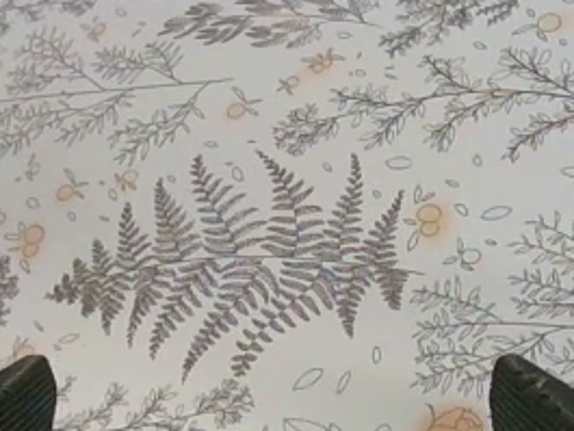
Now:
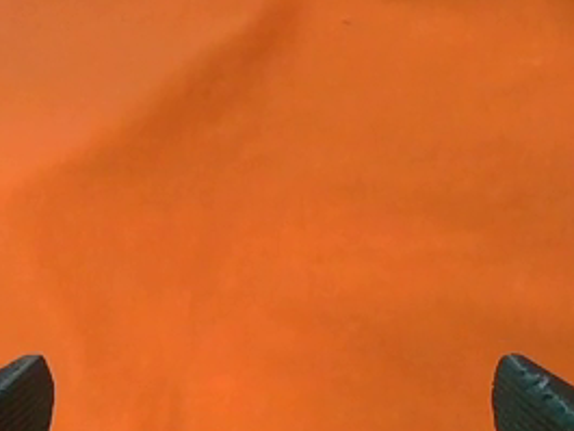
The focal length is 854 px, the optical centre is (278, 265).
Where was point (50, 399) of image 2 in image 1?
on the gripper
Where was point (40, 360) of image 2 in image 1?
on the gripper
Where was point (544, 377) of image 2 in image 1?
on the gripper
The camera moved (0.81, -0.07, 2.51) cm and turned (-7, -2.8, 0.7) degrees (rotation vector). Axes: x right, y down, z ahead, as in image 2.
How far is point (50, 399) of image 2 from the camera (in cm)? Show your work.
In image 1: it moves with the camera, so can't triangulate
Estimated depth ≈ 15.2 cm
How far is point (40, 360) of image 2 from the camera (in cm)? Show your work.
In image 1: it moves with the camera, so can't triangulate
Estimated depth ≈ 14.4 cm
